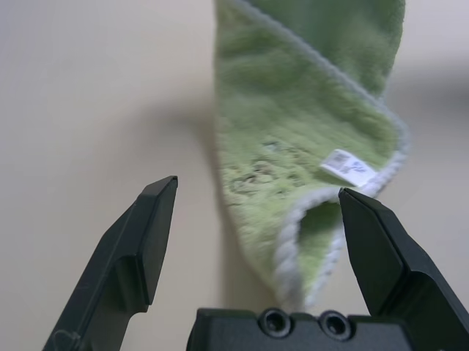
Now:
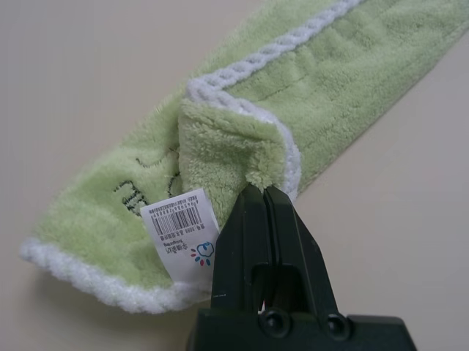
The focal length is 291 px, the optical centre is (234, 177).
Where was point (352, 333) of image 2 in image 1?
on the gripper
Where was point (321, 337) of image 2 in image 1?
on the gripper
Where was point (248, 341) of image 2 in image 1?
on the gripper
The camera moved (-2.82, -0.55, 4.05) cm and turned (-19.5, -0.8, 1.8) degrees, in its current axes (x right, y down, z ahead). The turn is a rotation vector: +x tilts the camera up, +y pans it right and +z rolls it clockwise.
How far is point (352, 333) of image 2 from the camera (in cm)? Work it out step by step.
In image 1: it moves with the camera, so can't triangulate
Estimated depth ≈ 6.1 cm
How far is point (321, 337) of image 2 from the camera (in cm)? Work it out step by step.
In image 1: it moves with the camera, so can't triangulate
Estimated depth ≈ 6.0 cm
